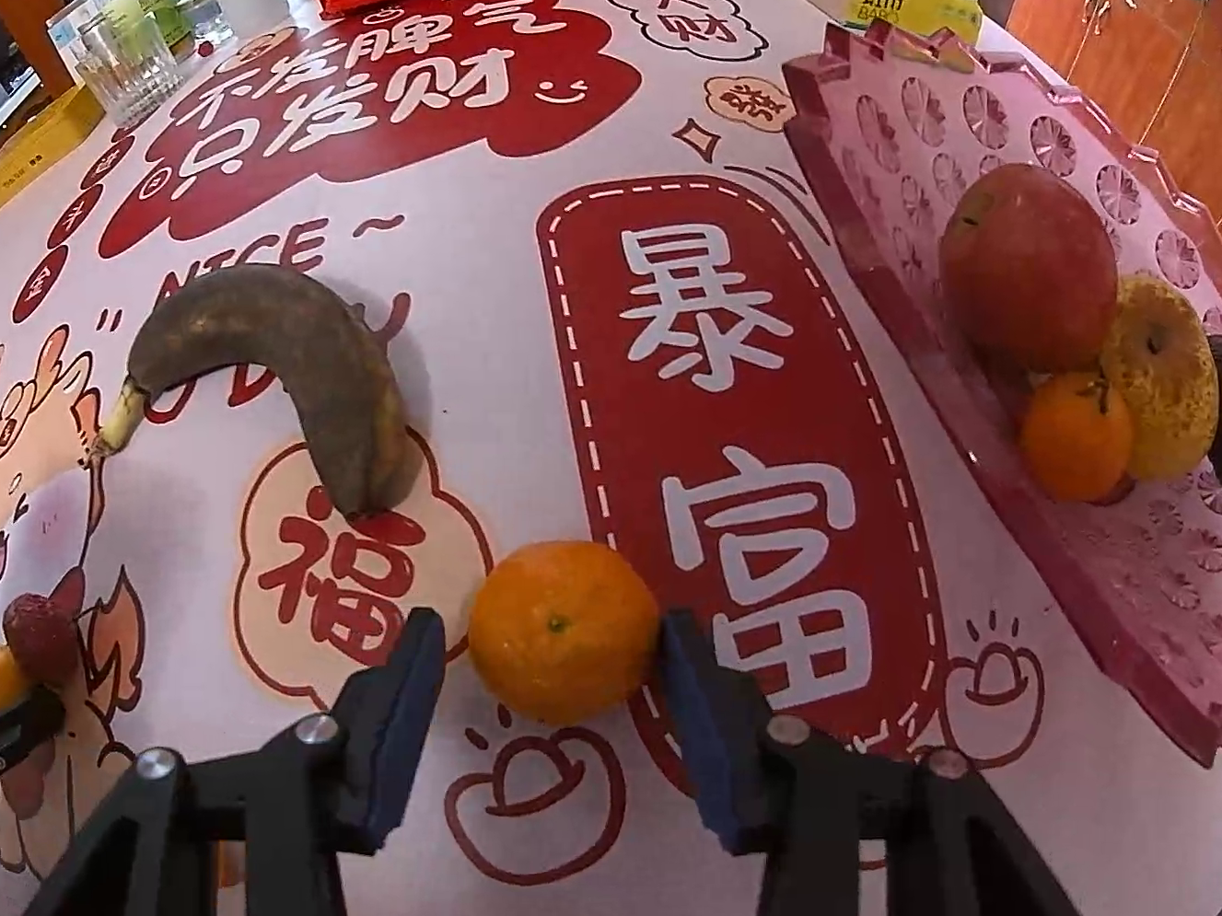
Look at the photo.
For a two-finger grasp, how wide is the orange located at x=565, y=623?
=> ~39 mm
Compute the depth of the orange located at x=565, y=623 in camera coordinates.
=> ~105 mm
